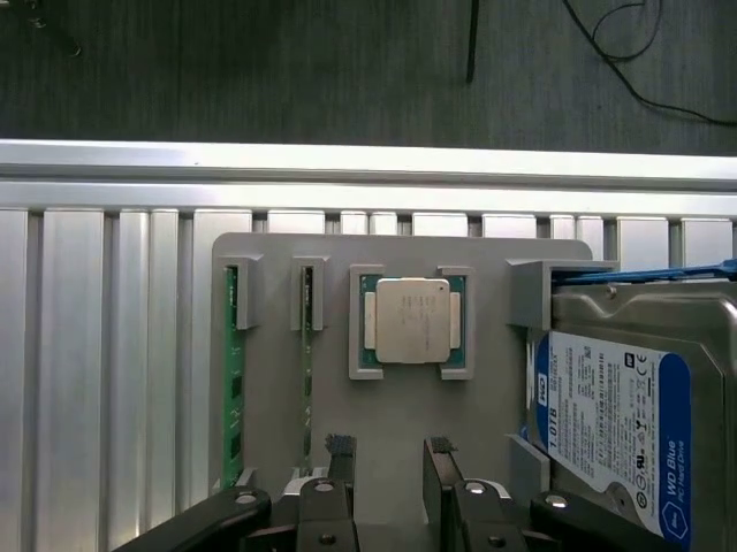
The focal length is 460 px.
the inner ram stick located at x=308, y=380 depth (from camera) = 23.1 cm.
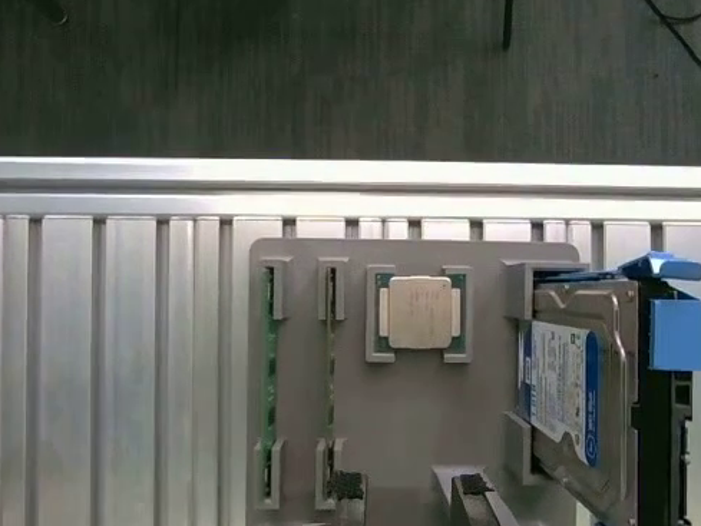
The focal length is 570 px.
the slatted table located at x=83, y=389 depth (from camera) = 35.8 cm.
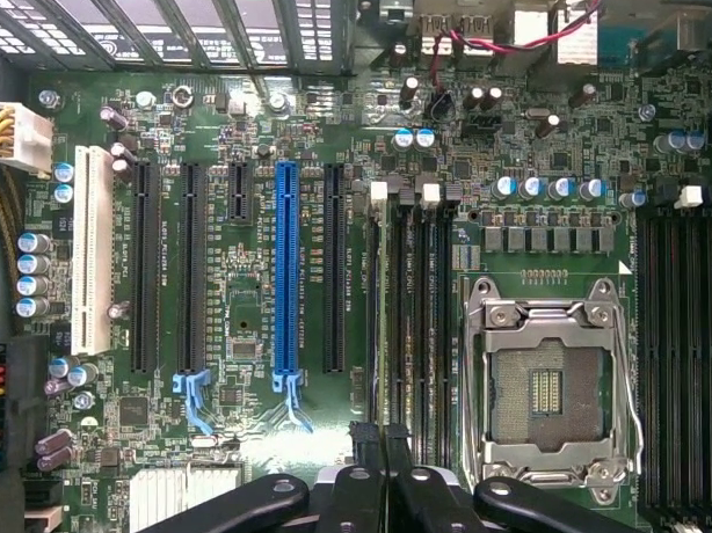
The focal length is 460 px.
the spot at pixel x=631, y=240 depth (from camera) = 21.0 cm.
